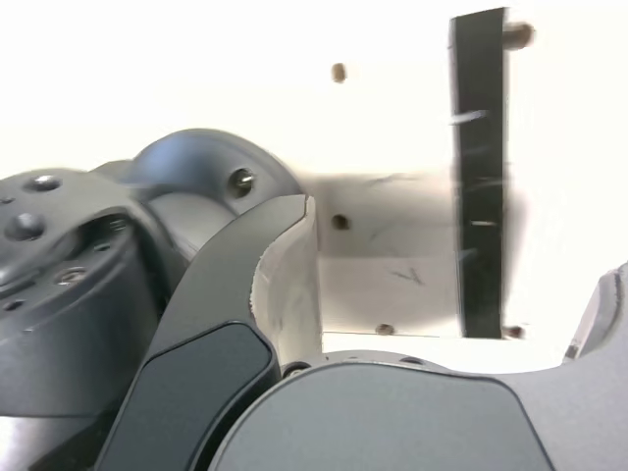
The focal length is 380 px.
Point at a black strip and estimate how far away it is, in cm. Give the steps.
Pixel: (478, 176)
Opposite edges: (457, 173), (504, 173)
Apparent size = 504 - 457 = 47 px
Actual size ~ 1.8 cm
Distance = focal length * actual size / apparent size = 380 * 1.8 / 47 = 14.6 cm
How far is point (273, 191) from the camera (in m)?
0.174
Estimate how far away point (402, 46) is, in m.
0.142
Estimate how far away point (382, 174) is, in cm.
16.9
